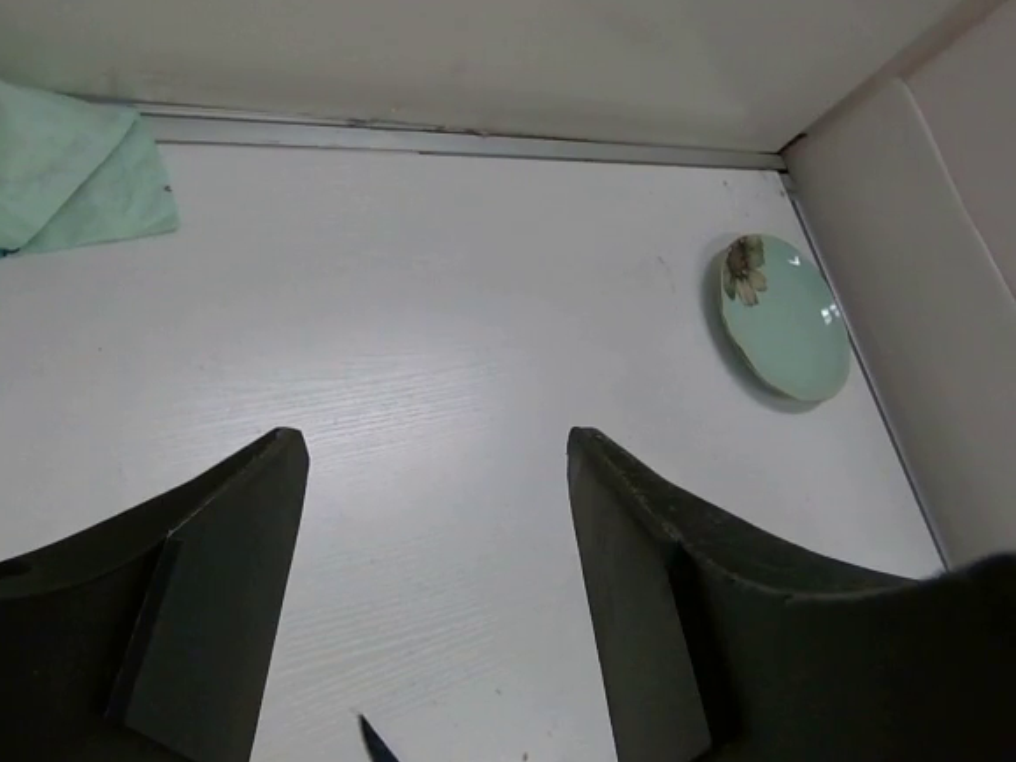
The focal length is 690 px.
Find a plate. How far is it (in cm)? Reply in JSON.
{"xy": [779, 311], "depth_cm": 76.5}
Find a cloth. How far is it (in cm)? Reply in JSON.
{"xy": [4, 169], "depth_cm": 43.5}
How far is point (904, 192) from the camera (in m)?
0.81
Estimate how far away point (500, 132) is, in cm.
68.4
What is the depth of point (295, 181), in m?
0.55
